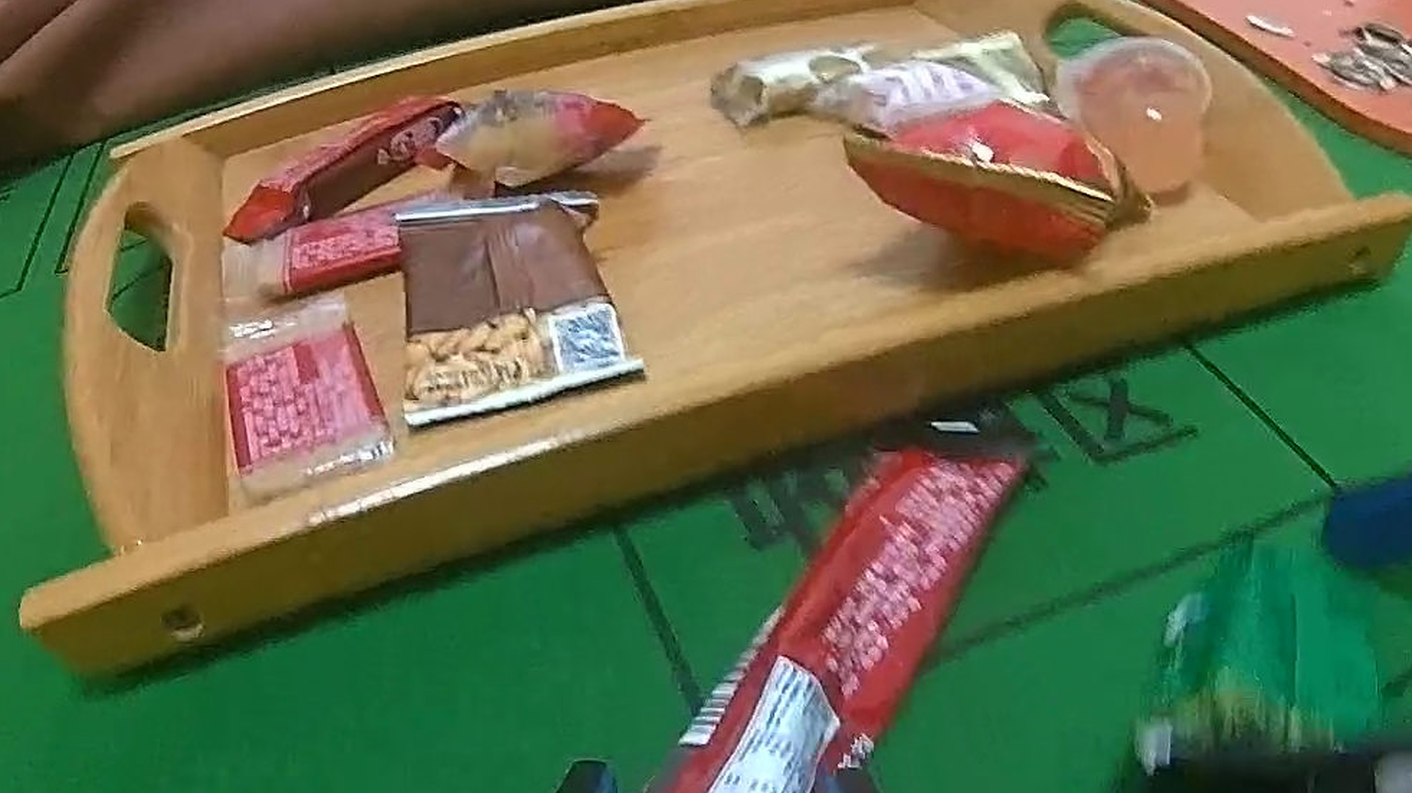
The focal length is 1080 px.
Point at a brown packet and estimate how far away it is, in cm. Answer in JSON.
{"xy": [507, 297], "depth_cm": 24.4}
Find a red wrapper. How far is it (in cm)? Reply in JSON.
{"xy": [819, 692], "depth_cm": 17.4}
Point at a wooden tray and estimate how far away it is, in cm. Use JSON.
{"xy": [916, 315], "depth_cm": 22.2}
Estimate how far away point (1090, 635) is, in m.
0.196
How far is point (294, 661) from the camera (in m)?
0.199
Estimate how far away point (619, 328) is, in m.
0.243
